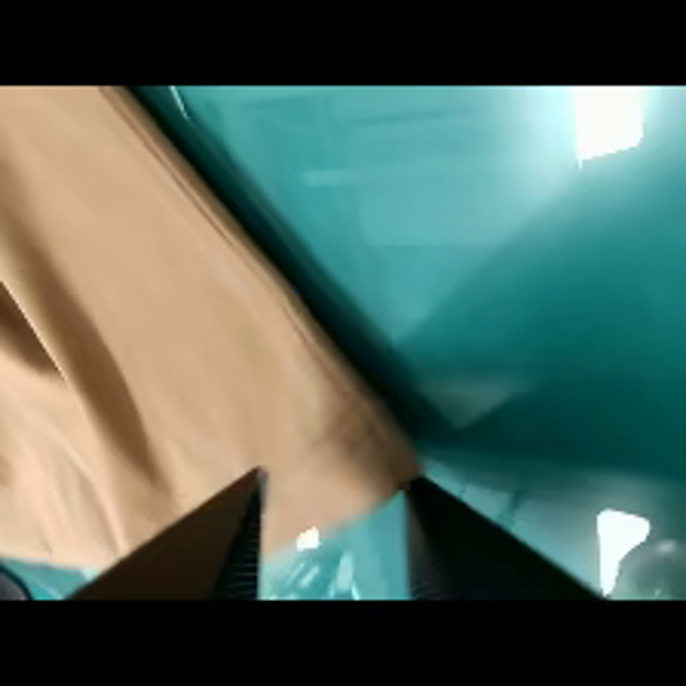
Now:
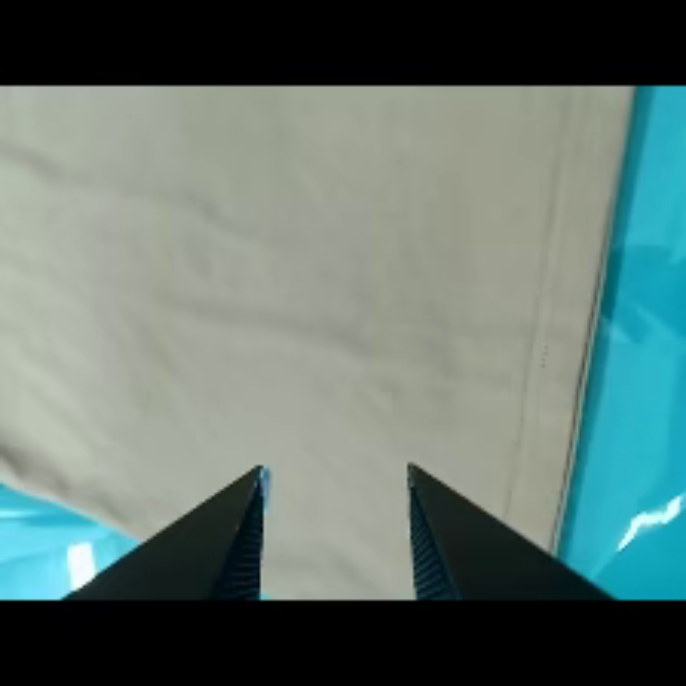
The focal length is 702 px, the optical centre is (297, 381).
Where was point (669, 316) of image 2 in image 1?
out of view
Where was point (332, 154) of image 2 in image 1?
out of view
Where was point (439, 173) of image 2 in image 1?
out of view
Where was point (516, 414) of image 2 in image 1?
out of view
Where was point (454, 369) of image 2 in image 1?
out of view
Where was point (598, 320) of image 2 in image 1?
out of view
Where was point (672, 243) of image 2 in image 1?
out of view
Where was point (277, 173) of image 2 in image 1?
out of view
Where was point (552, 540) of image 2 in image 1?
out of view
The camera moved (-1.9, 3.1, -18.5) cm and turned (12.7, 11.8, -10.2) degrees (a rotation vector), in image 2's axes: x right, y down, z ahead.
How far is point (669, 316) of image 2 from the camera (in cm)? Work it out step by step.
Same point in image 1: out of view, so can't triangulate
Depth by eye ≈ 26.7 cm
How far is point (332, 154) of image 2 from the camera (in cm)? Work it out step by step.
Same point in image 1: out of view, so can't triangulate
Depth by eye ≈ 31.1 cm
